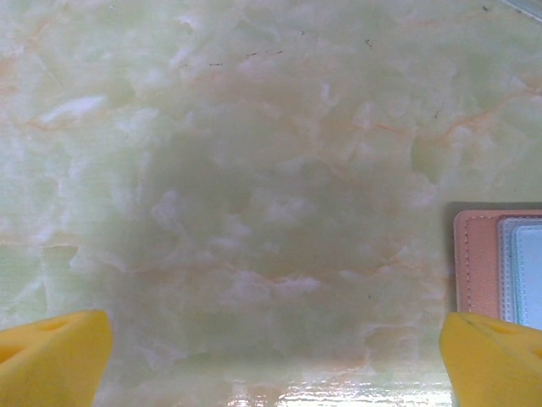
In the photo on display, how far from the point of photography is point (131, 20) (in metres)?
0.150

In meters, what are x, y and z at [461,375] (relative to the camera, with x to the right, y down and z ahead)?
(0.048, 0.044, 0.083)

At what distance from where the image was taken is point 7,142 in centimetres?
14.7

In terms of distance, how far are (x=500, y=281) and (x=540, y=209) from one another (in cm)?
3.4

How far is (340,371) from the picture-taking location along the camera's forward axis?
0.431 feet

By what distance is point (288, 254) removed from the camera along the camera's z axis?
0.137m

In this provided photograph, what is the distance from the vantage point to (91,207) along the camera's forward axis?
0.142 m

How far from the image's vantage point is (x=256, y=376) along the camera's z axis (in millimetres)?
132

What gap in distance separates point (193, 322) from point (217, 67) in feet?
0.359

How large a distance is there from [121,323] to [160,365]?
0.024m

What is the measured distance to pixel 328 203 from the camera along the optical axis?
138 mm

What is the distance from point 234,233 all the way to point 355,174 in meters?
0.056

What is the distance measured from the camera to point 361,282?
0.134 meters

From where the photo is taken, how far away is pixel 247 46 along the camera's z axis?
0.147 meters

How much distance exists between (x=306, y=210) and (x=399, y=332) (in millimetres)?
61

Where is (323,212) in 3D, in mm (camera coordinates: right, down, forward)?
(22, 4, 138)

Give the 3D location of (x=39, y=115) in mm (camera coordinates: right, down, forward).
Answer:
(-104, -39, 147)

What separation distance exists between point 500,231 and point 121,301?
0.158 metres
